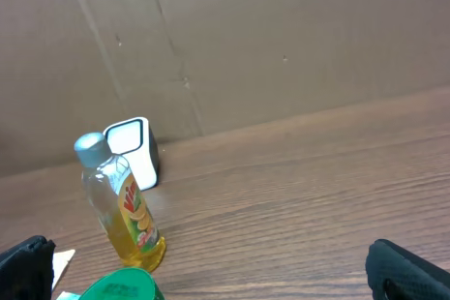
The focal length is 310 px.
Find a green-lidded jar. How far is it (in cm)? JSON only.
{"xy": [125, 294], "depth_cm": 22.7}
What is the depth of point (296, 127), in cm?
57.5
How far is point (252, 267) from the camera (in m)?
0.321
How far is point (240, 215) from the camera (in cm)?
39.7
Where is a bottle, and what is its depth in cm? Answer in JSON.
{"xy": [116, 199], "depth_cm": 31.6}
